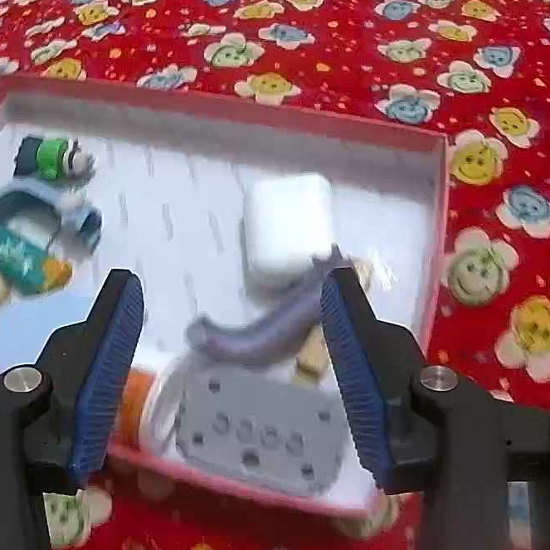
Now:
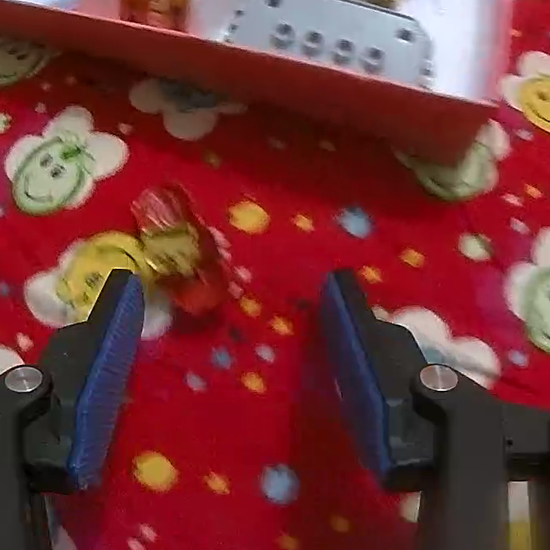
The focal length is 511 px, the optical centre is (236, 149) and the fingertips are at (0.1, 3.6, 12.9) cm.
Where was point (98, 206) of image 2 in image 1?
[90, 549]
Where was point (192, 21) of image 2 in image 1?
[143, 437]
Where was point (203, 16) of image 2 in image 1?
[151, 429]
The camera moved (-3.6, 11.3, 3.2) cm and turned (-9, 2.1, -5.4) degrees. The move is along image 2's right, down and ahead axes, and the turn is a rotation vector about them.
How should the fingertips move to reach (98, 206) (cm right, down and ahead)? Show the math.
Same point in image 1: (90, 549)
Lens distortion: too large to triangulate
Depth ≈ 14.7 cm
Right of the camera = (x − centre x) × depth ÷ focal length = (98 − 236) × 14.7 ÷ 511 = -4.0 cm
Down from the camera = (y − centre y) × depth ÷ focal length = (206 − 149) × 14.7 ÷ 511 = 1.6 cm
From the fingertips = (right, down, depth) − fingertips = (-4.0, 1.6, 14.7) − (0.1, 3.6, 12.9) = (-4.1, -2.0, 1.8) cm
Between the fingers? no
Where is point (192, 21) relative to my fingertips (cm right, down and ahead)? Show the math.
Same point in image 1: (143, 437)
Lens distortion: too large to triangulate
Depth ≈ 14.2 cm
Right of the camera = (x − centre x) × depth ÷ focal length = (192 − 236) × 14.2 ÷ 511 = -1.2 cm
Down from the camera = (y − centre y) × depth ÷ focal length = (21 − 149) × 14.2 ÷ 511 = -3.6 cm
From the fingertips = (right, down, depth) − fingertips = (-1.2, -3.6, 14.2) − (0.1, 3.6, 12.9) = (-1.3, -7.2, 1.3) cm
Between the fingers? no
